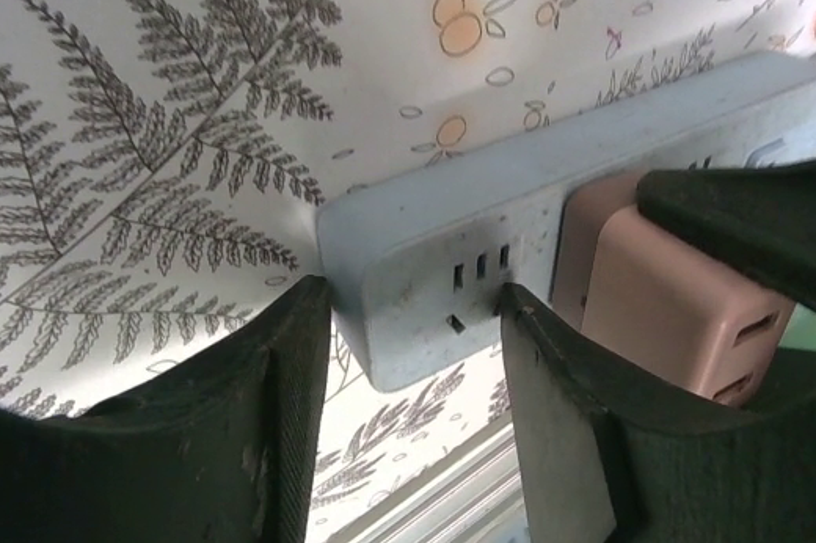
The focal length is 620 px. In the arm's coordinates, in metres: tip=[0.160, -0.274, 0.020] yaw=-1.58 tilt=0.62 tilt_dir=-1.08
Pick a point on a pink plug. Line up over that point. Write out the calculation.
Pink plug: pixel (681, 308)
Going straight down, the gripper lands at: (413, 292)
Error right in the picture ≈ 0.032 m
Error up in the picture ≈ 0.017 m (measured parallel to the ground, though from here the point appears below the landing spot)
Picture right, in the arm's axes = (cos(yaw), sin(yaw)) = (cos(-1.58), sin(-1.58)) = (-0.009, -1.000)
Picture up, in the arm's axes = (-sin(yaw), cos(yaw)) = (1.000, -0.009)
Move = error right · picture right + error up · picture up = 0.032 · (-0.009, -1.000) + 0.017 · (1.000, -0.009) = (0.017, -0.032) m
Target = tip + move = (0.160, -0.274) + (0.017, -0.032) = (0.177, -0.306) m
Length of the move = √(0.017² + (-0.032)²) = 0.036 m
Already lined up (within 0.02 m)? 0.036 ≥ 0.02, so no
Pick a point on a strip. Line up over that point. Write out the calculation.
Strip: pixel (415, 261)
Going straight down, the gripper lands at: (413, 292)
Error right in the picture ≈ -0.005 m
Error up in the picture ≈ 0.019 m
Picture right, in the arm's axes = (cos(yaw), sin(yaw)) = (cos(-1.58), sin(-1.58)) = (-0.009, -1.000)
Picture up, in the arm's axes = (-sin(yaw), cos(yaw)) = (1.000, -0.009)
Move = error right · picture right + error up · picture up = -0.005 · (-0.009, -1.000) + 0.019 · (1.000, -0.009) = (0.019, 0.005) m
Target = tip + move = (0.160, -0.274) + (0.019, 0.005) = (0.179, -0.269) m
Length of the move = √(0.019² + 0.005²) = 0.01965 m
Already lined up (within 0.02 m)? 0.01965 < 0.02, so yes
